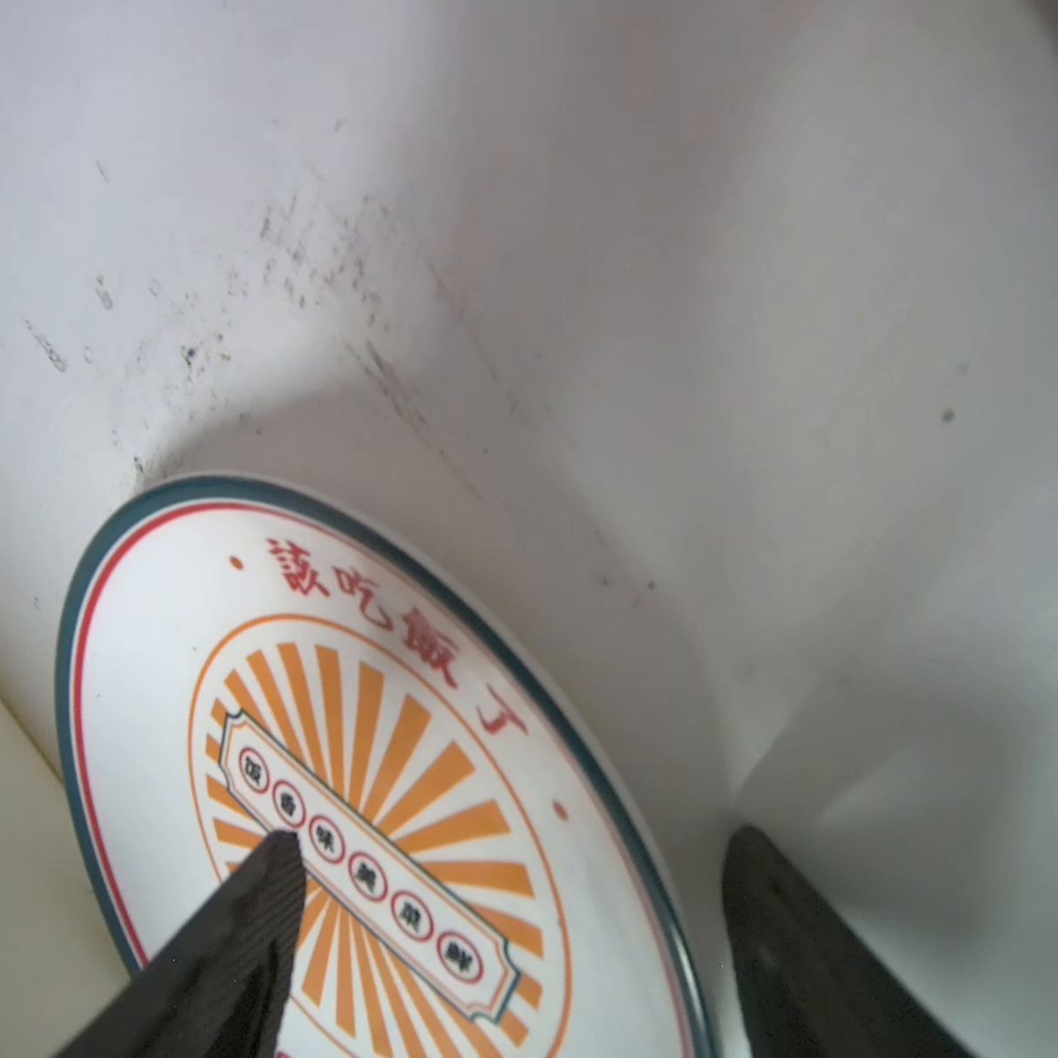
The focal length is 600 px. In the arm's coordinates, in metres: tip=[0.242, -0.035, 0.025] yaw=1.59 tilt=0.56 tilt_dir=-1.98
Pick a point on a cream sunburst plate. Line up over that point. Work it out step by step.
Cream sunburst plate: at (286, 685)
Spot straight below the gripper: (547, 819)
Gap right in the picture ≈ -0.063 m
Gap up in the picture ≈ 0.008 m
Picture right, in the arm's axes = (cos(yaw), sin(yaw)) = (cos(1.59), sin(1.59)) = (-0.019, 1.000)
Picture up, in the arm's axes = (-sin(yaw), cos(yaw)) = (-1.000, -0.019)
Move = gap right × picture right + gap up × picture up = -0.063 × (-0.019, 1.000) + 0.008 × (-1.000, -0.019) = (-0.007, -0.063) m
New position = tip + move = (0.242, -0.035) + (-0.007, -0.063) = (0.235, -0.098) m
Distance to move = √((-0.007)² + (-0.063)²) = 0.063 m
Already lined up (within 0.02 m)? 0.063 ≥ 0.02, so no
